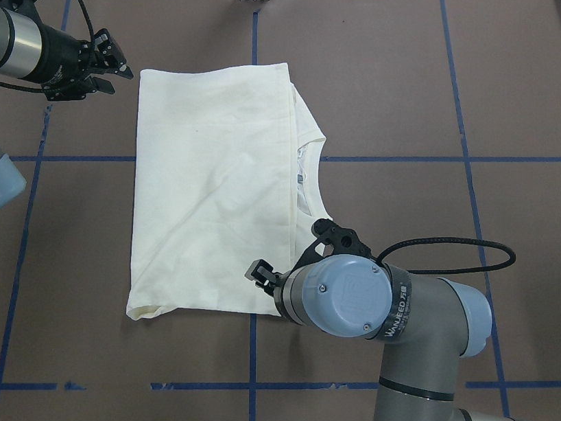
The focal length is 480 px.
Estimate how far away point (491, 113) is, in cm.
93.9
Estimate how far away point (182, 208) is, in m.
0.856
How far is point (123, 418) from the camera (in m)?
0.738
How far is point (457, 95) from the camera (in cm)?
95.4
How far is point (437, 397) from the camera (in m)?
0.463
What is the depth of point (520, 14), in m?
1.027
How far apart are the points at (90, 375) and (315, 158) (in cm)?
53.5
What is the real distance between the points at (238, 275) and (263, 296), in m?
0.056
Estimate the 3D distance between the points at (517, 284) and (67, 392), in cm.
76.1
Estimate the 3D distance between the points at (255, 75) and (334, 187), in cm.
27.5
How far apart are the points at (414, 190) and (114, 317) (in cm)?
57.5
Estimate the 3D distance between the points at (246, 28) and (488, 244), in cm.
64.2
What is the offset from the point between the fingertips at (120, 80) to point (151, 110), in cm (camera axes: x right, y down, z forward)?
1.3, 1.3, 15.2
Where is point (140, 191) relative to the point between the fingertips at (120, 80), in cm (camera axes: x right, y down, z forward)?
0.8, 17.0, 9.5
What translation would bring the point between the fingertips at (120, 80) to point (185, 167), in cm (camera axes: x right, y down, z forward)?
8.3, 12.6, 12.4
